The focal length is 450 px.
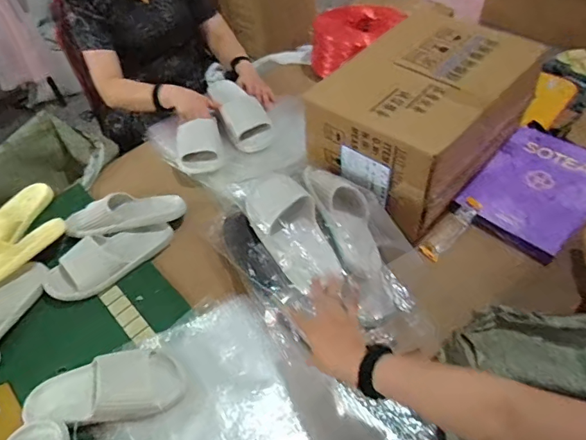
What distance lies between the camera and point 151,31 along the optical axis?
1146 millimetres

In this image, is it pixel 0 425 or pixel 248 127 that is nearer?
pixel 0 425

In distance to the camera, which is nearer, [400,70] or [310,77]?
[400,70]

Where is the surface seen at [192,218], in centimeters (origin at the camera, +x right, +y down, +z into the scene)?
(-22.1, -0.5, 94.8)

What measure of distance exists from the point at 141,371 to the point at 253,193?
0.353 metres

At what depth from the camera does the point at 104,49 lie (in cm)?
111.0

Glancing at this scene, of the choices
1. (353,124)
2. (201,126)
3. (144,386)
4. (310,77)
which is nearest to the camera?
(144,386)

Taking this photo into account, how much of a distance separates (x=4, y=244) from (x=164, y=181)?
345 millimetres

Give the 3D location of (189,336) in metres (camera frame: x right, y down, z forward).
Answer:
(-0.183, 0.203, 0.767)

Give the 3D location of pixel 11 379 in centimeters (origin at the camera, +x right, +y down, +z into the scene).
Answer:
(-48.6, 27.4, 73.7)

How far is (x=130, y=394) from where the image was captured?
2.236 feet

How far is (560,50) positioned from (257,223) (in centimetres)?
183.5

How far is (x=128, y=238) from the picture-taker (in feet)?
2.793

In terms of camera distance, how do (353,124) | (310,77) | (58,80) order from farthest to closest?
(58,80) → (310,77) → (353,124)

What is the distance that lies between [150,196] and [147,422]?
1.515ft

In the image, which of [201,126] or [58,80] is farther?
[58,80]

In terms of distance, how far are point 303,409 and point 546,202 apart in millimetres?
591

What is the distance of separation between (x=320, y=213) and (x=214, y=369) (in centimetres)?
32.2

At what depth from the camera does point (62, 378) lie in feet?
2.269

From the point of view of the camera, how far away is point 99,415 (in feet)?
2.179

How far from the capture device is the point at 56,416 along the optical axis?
665mm

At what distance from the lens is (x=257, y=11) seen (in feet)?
6.612

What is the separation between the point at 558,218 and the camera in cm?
85.4
